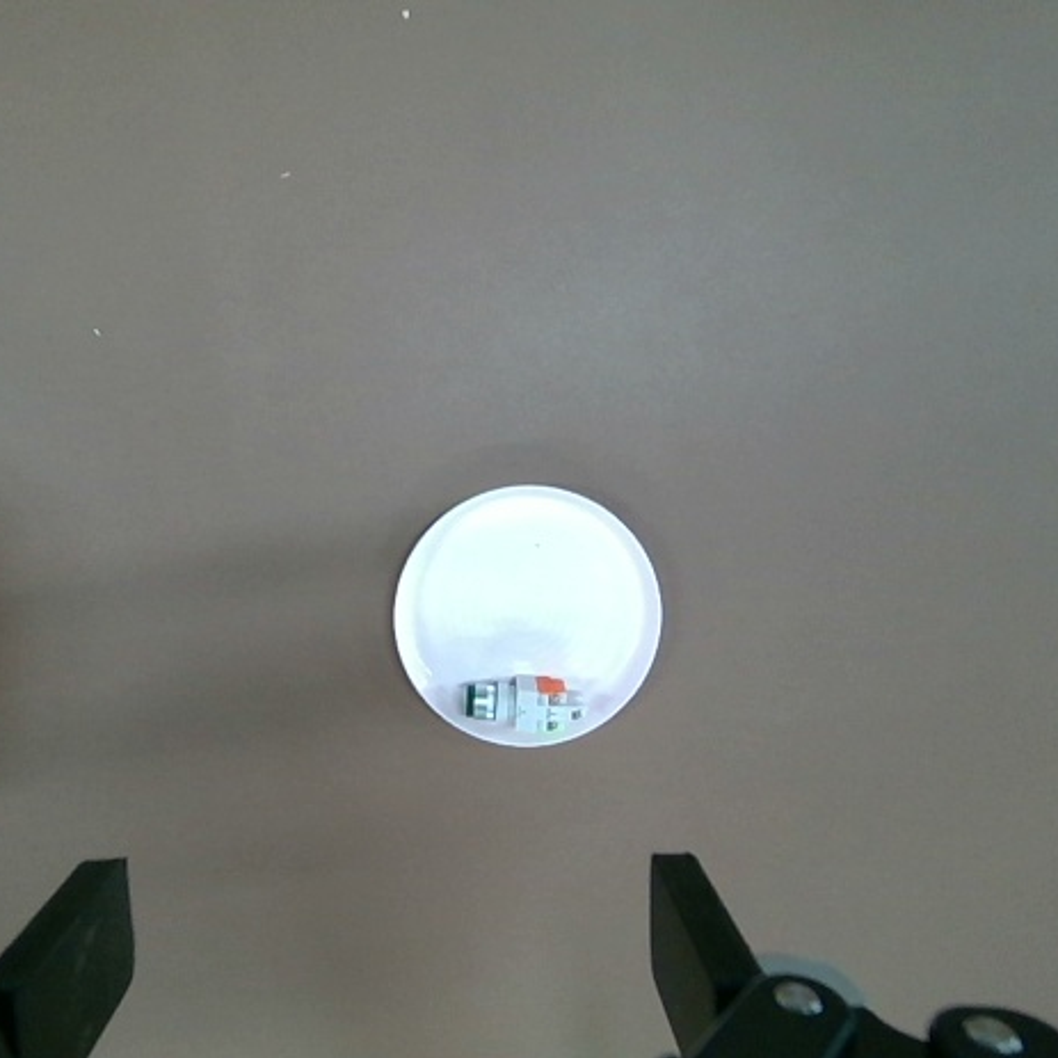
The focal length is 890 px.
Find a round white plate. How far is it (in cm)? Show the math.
Pixel: (526, 581)
Edge pixels: (435, 709), (621, 523)
Span in the image = √((621 − 435)² + (709 − 523)²) = 263 px
True span ≈ 18.4 cm
Depth = focal length × true span ÷ span in the image = 890 × 18.4 ÷ 263 = 62.3 cm
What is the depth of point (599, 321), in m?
0.60
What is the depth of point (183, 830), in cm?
65.9
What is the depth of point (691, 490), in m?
0.62
